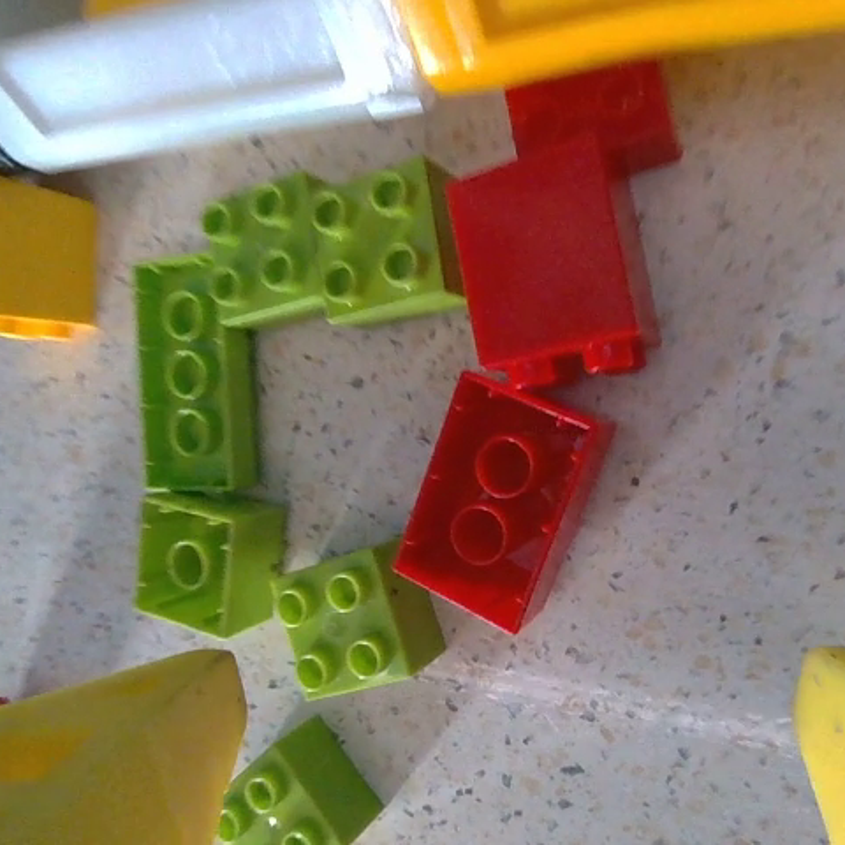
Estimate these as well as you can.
(1) Does the lime green brick at 361,625 stretch wider than 6.9 centimeters? Yes or no?
Solution: No
(2) Length of the straight line joining the lime green brick at 361,625 and the white container at 73,92? [cm] Tell me briefly.
Solution: Straight line: 14.3 centimeters.
